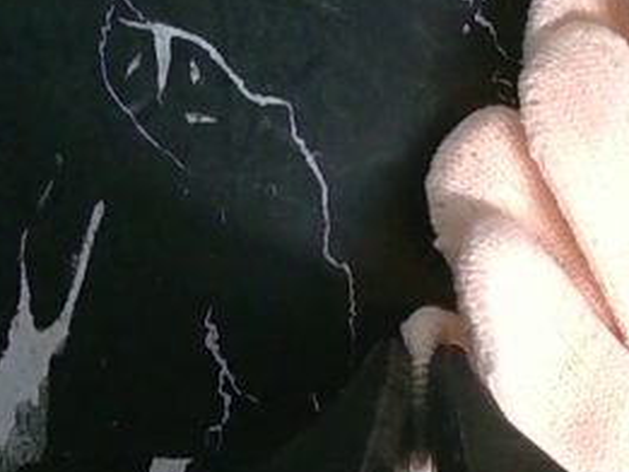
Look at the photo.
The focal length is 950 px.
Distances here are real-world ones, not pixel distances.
Operator: How far is it from the point at (275, 458) over to the point at (372, 278)? No need to be exact.
Robot: Approximately 2 in.
Operator: Please tell me the depth of the point at (251, 316) as seen from the camera. No need to be exact.
Robot: 5 in.
Operator: Depth reading at the point at (140, 229)? No need to be exact.
Robot: Roughly 5 in.
Operator: Is it the case that the point at (372, 278) is closer to the camera than the point at (319, 441)? Write 1 for yes and 0 for no.
Robot: 0
